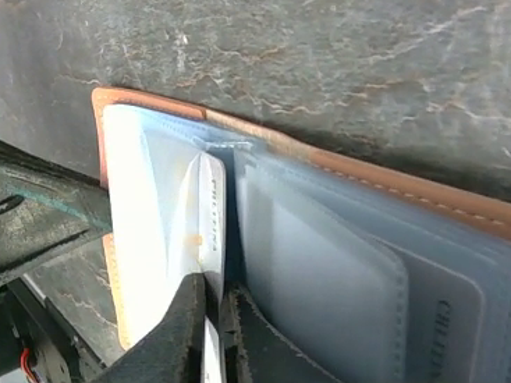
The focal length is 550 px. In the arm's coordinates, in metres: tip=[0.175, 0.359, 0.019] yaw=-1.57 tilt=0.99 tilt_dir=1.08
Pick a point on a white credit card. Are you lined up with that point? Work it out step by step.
White credit card: pixel (210, 208)
Where the gripper would land, going straight down: (242, 277)
Gap right in the picture ≈ 0.001 m
Gap up in the picture ≈ 0.025 m
Picture right, in the arm's axes = (cos(yaw), sin(yaw)) = (cos(-1.57), sin(-1.57)) = (0.001, -1.000)
Picture up, in the arm's axes = (-sin(yaw), cos(yaw)) = (1.000, 0.001)
Move = gap right × picture right + gap up × picture up = 0.001 × (0.001, -1.000) + 0.025 × (1.000, 0.001) = (0.025, -0.001) m
Target = tip + move = (0.175, 0.359) + (0.025, -0.001) = (0.200, 0.358) m
Length of the move = √(0.025² + (-0.001)²) = 0.025 m
Lined up (within 0.02 m)? 0.025 ≥ 0.02, so no
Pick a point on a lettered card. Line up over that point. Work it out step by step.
Lettered card: pixel (444, 314)
Where the gripper would land, going straight down: (242, 277)
Gap right in the picture ≈ 0.064 m
Gap up in the picture ≈ 0.029 m, after correcting for the viewing angle (in raw pixels, the point is below the landing spot)
Picture right, in the arm's axes = (cos(yaw), sin(yaw)) = (cos(-1.57), sin(-1.57)) = (0.001, -1.000)
Picture up, in the arm's axes = (-sin(yaw), cos(yaw)) = (1.000, 0.001)
Move = gap right × picture right + gap up × picture up = 0.064 × (0.001, -1.000) + 0.029 × (1.000, 0.001) = (0.029, -0.064) m
Target = tip + move = (0.175, 0.359) + (0.029, -0.064) = (0.204, 0.295) m
Length of the move = √(0.029² + (-0.064)²) = 0.070 m
Already lined up (within 0.02 m)? 0.070 ≥ 0.02, so no
